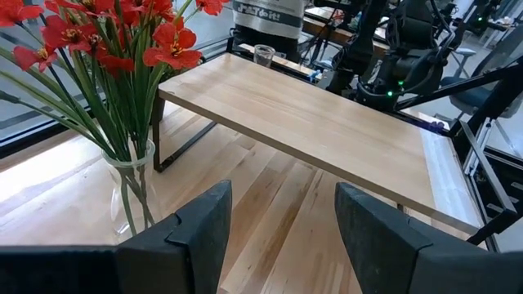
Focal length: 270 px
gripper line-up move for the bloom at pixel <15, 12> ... Left 18.8 centimetres, then up 8.3 centimetres
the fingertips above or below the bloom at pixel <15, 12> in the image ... Below
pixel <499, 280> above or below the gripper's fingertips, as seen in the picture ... Below
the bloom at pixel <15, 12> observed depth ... 18.8 centimetres
